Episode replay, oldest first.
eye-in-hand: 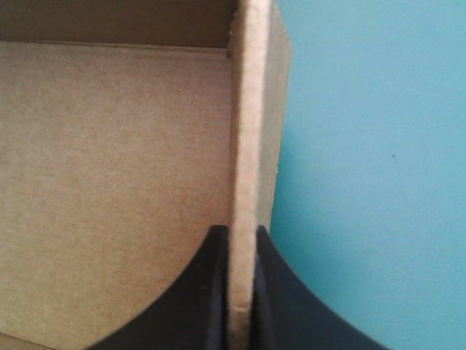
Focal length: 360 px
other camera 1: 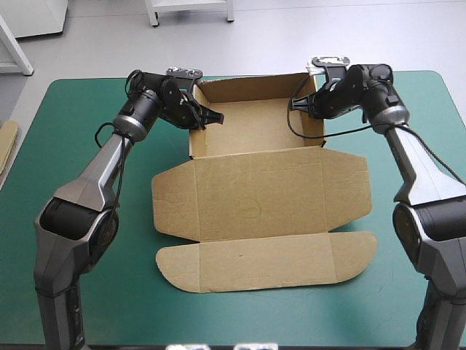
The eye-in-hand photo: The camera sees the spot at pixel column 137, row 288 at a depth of 18.1 centimetres.
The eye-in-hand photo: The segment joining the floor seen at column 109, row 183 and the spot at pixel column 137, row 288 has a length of 5.4 centimetres.
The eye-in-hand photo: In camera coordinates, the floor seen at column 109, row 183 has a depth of 18.0 centimetres.
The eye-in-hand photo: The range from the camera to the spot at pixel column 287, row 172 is 25.9 centimetres.
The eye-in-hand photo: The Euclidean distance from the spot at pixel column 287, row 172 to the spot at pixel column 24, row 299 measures 17.5 centimetres.
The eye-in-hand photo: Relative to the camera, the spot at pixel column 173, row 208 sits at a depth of 18.0 centimetres.
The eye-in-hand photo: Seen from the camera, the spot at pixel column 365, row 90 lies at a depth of 26.0 centimetres.
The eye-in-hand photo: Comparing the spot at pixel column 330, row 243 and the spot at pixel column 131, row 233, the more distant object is the spot at pixel column 330, row 243.
